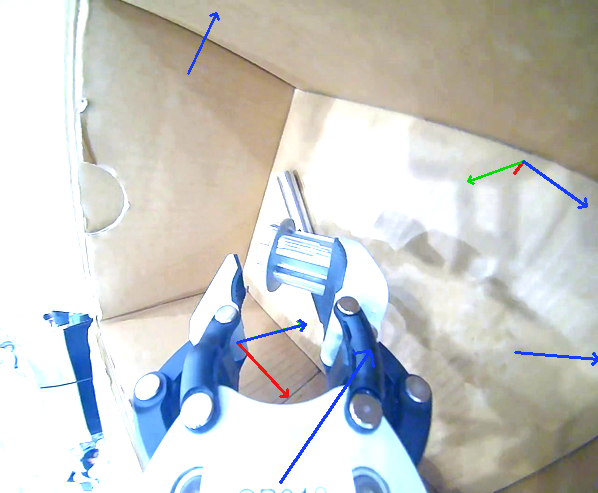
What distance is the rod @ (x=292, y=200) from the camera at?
196 millimetres.
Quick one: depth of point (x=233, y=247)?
249 millimetres.
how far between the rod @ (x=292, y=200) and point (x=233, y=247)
94 millimetres.
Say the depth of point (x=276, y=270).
154 millimetres.
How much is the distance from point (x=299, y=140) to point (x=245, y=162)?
52 millimetres.
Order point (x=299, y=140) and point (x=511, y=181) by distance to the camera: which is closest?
Point (x=511, y=181).
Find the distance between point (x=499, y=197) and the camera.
114 millimetres.
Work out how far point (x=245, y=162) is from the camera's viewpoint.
201 millimetres.
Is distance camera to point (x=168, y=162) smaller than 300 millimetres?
Yep.
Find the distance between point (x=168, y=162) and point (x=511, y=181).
211 millimetres.
